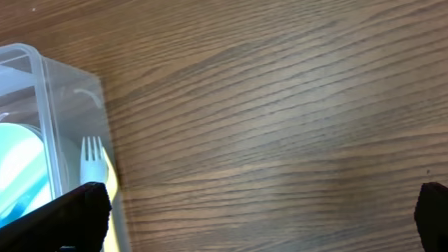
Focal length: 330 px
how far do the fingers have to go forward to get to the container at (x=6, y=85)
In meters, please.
0.223
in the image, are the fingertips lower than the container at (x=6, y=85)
yes
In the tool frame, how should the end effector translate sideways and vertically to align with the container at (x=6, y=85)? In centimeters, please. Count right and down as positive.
[-25.8, 6.8]
